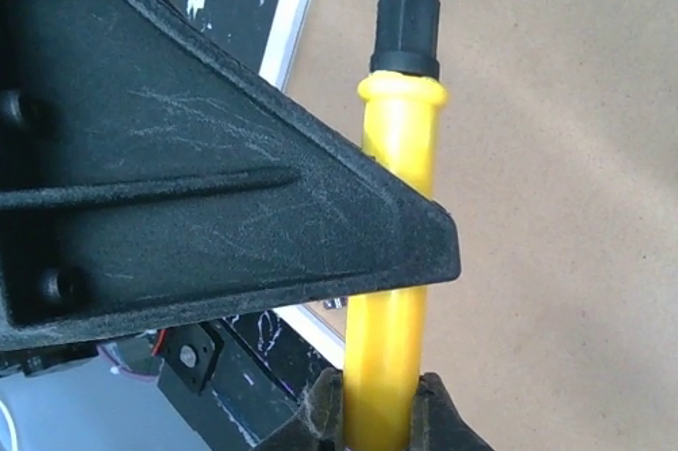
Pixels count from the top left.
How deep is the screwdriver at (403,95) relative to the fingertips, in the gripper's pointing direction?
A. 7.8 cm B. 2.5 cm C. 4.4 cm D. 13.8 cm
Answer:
B.
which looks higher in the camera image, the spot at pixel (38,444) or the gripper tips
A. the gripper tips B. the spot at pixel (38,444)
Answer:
A.
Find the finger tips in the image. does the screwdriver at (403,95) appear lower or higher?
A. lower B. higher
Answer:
B.
